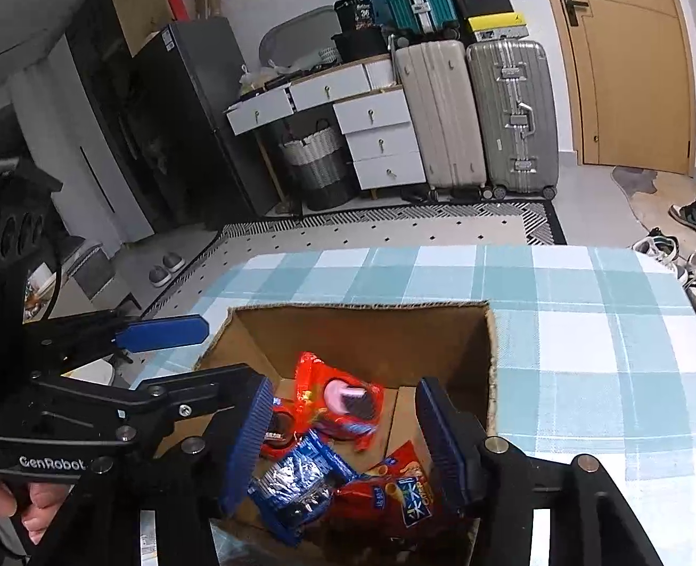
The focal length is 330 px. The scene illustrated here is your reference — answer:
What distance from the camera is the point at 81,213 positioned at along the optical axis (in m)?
2.59

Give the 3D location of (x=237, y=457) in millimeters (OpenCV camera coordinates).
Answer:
(-29, 45, 73)

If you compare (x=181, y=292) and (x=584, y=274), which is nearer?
(x=584, y=274)

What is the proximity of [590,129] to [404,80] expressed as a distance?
128.0cm

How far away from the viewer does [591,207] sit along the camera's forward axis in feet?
4.02

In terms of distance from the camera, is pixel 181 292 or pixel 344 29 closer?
pixel 344 29

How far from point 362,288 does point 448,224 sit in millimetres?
1131

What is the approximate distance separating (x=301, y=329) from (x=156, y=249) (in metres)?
2.98

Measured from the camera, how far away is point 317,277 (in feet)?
1.52

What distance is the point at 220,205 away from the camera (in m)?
2.24

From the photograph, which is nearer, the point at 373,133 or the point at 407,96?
the point at 407,96

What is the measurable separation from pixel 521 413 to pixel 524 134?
1.43 m

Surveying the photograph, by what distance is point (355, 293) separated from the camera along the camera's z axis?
1.333 feet

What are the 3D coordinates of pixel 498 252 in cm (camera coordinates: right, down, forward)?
(19.5, -4.1, 39.2)

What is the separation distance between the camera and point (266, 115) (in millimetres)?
1604

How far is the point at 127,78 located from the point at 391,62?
1984mm

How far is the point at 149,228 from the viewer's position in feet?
9.31

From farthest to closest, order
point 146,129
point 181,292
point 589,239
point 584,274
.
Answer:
1. point 146,129
2. point 181,292
3. point 589,239
4. point 584,274

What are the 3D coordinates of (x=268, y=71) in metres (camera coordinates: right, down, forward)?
(-0.488, -1.331, 1.701)

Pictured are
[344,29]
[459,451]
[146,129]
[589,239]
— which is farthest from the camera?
[146,129]

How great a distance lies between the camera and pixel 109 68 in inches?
65.82

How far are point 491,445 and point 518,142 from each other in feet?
5.13

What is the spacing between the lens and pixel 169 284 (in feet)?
6.34
